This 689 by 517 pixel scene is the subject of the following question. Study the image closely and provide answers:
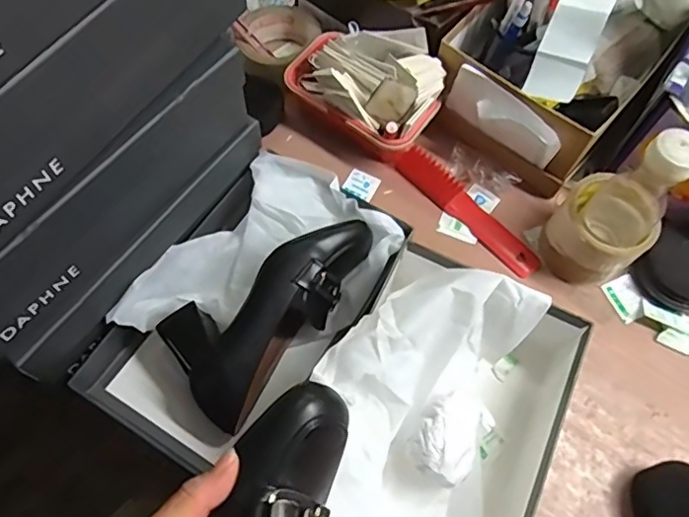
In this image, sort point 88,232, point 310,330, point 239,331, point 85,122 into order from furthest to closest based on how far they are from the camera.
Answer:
1. point 310,330
2. point 239,331
3. point 88,232
4. point 85,122

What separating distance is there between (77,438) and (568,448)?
947 millimetres

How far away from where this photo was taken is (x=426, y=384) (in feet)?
1.472

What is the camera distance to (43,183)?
0.377 metres

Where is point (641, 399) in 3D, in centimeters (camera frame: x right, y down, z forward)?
(28.6, 13.5, 54.3)

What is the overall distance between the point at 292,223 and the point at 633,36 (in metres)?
0.466

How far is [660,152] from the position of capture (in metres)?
0.446

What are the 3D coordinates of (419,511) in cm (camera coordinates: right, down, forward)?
(6.1, 20.7, 46.1)

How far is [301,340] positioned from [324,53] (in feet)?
1.009

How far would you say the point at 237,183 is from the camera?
58.5 cm

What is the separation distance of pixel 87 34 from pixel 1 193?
0.366 feet

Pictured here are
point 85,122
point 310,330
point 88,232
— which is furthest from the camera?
point 310,330

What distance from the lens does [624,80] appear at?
2.129 feet

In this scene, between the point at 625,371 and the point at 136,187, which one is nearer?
the point at 136,187

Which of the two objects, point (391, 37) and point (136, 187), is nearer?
point (136, 187)

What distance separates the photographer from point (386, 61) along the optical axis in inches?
23.08

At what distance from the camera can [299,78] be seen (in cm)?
64.5

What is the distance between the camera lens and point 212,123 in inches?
19.50

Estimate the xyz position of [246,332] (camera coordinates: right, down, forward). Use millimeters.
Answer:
(-87, 66, 500)

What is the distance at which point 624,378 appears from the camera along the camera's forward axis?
552 mm

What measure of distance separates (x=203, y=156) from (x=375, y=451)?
0.296 m

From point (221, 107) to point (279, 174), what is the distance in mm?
106

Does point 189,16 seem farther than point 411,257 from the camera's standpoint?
No
